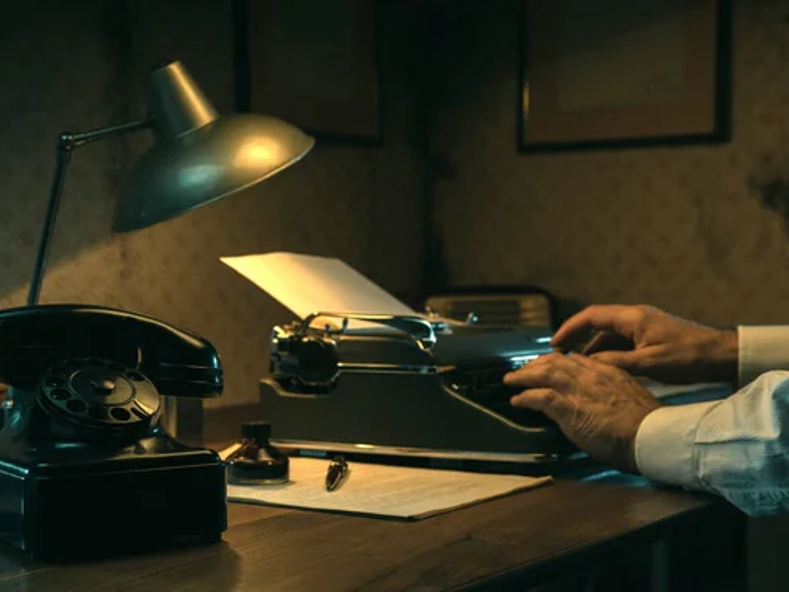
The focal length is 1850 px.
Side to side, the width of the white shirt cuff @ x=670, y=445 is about 0.2 ft.
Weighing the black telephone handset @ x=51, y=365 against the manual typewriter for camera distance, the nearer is the black telephone handset.
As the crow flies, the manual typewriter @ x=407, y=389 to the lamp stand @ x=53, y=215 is 1.2 ft.
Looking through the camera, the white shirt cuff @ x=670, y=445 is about 4.8 ft away.
